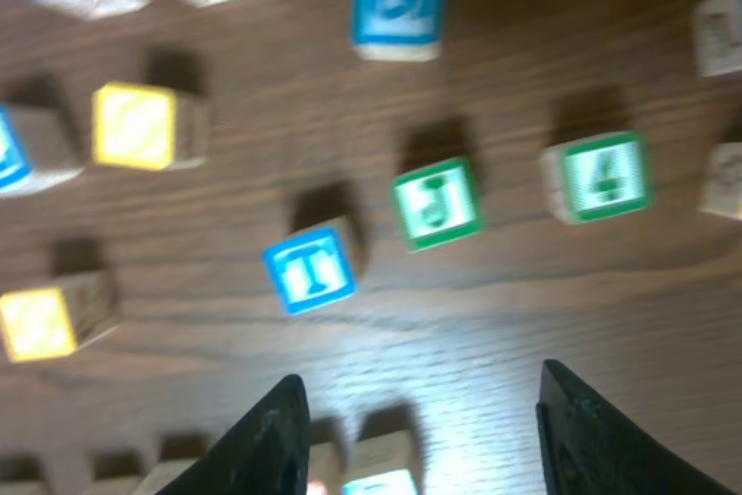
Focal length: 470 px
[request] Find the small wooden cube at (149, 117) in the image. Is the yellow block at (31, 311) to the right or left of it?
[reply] left
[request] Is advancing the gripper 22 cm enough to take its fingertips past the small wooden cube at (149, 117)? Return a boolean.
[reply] True
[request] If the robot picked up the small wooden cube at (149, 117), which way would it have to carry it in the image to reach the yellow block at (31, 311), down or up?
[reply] down
